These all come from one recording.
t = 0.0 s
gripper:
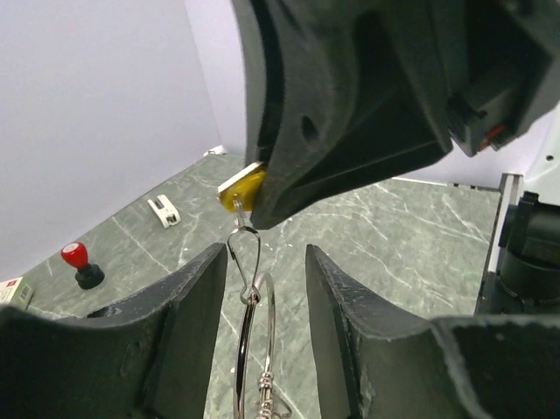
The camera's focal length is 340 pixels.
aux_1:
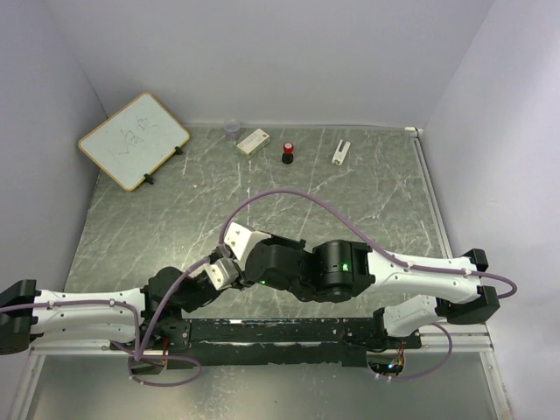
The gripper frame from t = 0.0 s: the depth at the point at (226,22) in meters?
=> 0.768 meters
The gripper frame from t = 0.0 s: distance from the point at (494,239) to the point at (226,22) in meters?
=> 0.694 meters
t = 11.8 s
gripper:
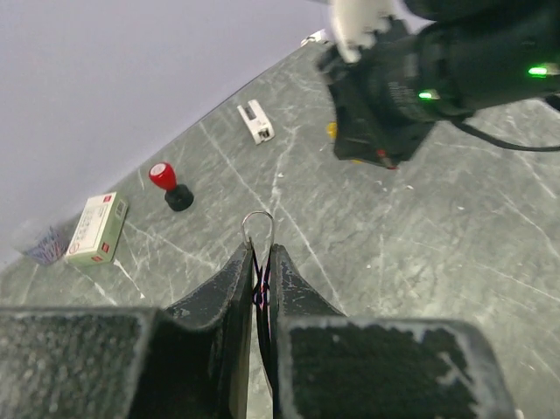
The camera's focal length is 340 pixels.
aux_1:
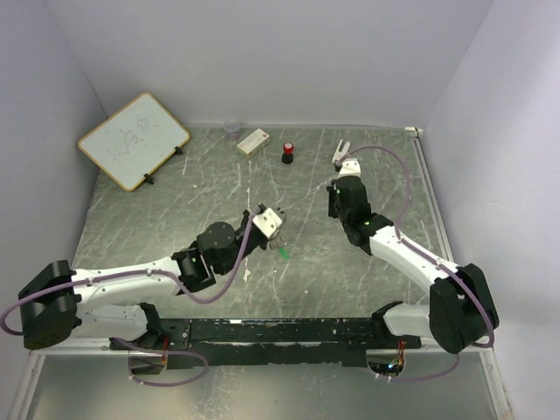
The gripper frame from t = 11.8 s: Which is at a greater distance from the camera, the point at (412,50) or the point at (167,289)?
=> the point at (167,289)
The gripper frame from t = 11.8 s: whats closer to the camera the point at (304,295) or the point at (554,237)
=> the point at (304,295)
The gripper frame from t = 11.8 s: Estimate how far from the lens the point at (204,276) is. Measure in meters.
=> 0.445 meters
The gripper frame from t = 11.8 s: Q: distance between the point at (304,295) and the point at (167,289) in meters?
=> 0.398 meters
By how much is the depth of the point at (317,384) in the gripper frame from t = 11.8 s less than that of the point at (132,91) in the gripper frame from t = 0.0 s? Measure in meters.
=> 0.721 meters
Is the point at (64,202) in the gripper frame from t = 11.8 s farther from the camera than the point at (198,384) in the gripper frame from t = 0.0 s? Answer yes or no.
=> yes
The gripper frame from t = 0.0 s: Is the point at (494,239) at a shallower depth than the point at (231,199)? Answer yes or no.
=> no
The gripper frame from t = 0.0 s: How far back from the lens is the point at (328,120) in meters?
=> 0.075 meters
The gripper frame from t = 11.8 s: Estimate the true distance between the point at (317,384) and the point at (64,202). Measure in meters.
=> 0.689 meters
